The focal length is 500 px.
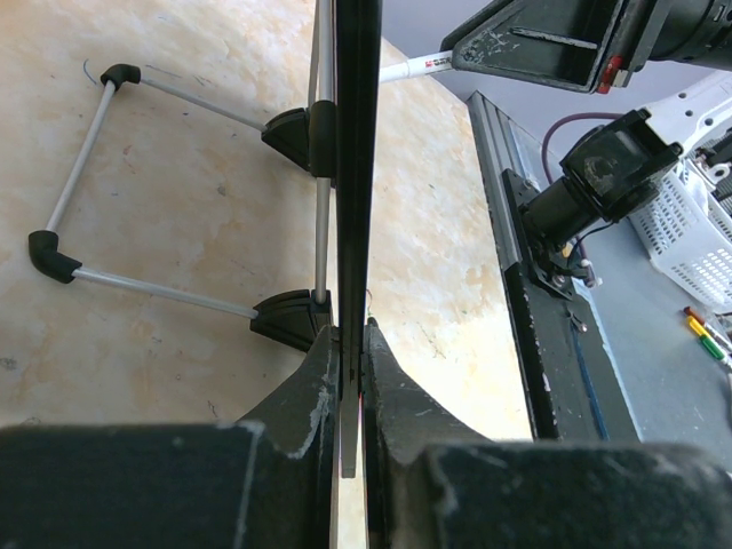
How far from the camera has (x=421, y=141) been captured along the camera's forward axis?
21.12 inches

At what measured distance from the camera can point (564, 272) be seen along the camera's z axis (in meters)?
0.54

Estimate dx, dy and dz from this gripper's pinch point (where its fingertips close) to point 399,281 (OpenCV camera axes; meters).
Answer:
(0.029, -0.014, 0.212)

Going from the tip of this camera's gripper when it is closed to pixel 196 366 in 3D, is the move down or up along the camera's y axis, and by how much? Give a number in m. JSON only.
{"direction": "down", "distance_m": 0.023}

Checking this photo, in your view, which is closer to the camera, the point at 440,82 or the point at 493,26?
the point at 493,26

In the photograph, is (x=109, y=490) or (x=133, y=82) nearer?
(x=109, y=490)

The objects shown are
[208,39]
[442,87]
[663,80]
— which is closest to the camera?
[208,39]

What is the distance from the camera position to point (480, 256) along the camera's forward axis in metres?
0.47

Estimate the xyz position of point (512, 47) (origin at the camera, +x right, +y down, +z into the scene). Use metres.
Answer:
(0.080, -0.124, 0.271)

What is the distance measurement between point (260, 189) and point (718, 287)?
2.918 feet

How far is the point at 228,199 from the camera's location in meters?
0.30

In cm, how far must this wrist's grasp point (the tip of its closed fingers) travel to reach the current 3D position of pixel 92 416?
11.2

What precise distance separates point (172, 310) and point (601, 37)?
0.27m

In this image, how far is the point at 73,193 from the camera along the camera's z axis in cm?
23.3

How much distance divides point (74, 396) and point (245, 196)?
161 mm

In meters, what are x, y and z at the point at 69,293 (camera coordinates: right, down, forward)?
(-0.127, 0.008, 0.205)

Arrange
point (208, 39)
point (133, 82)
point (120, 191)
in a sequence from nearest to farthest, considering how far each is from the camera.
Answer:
1. point (120, 191)
2. point (133, 82)
3. point (208, 39)

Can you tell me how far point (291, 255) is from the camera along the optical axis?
305 mm

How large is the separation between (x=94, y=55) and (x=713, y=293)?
3.268 feet

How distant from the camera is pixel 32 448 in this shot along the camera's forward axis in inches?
1.31

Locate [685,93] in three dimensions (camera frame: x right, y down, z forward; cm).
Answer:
(31.0, -17.6, 48.3)

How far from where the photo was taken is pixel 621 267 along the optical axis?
728 mm

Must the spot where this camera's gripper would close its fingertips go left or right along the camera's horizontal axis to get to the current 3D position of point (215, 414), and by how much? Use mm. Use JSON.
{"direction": "left", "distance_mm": 62}

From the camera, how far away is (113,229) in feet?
0.77

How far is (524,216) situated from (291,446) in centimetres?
53.1

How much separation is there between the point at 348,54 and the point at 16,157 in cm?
22.6
